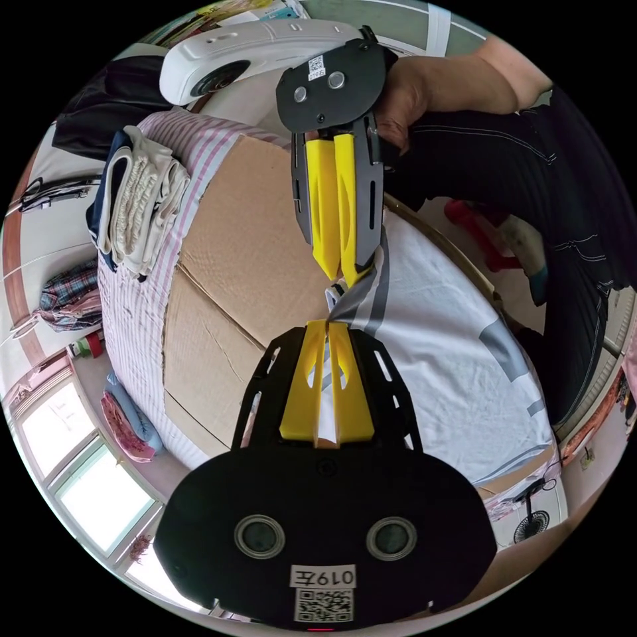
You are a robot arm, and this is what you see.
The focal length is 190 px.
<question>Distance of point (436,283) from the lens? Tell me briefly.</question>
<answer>The camera is separated from point (436,283) by 21.1 cm.</answer>
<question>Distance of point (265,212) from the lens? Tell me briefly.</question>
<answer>The camera is separated from point (265,212) by 25.0 cm.</answer>
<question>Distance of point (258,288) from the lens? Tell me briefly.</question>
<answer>The camera is separated from point (258,288) by 29.5 cm.</answer>
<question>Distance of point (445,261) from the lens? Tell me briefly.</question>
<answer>The camera is separated from point (445,261) by 19.9 cm.</answer>
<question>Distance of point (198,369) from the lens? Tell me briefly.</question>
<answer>The camera is separated from point (198,369) by 43.2 cm.</answer>
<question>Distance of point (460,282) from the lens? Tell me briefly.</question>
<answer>The camera is separated from point (460,282) by 20.1 cm.</answer>
